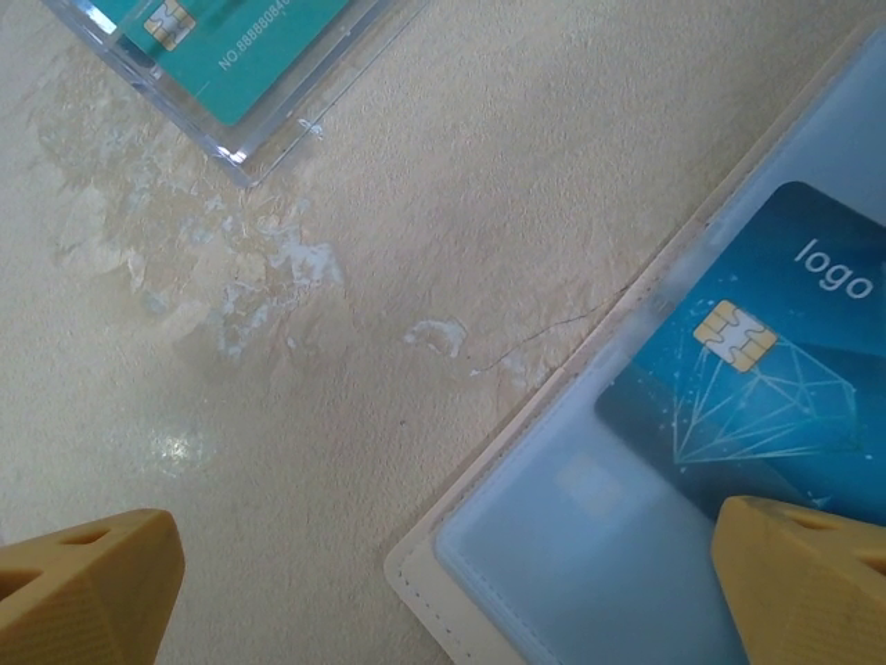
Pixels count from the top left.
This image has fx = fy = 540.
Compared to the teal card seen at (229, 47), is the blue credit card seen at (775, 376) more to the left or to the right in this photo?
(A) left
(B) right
B
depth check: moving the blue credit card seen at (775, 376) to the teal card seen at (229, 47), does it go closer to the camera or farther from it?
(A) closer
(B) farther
B
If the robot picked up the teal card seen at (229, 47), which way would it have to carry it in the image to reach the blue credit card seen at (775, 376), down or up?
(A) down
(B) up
A
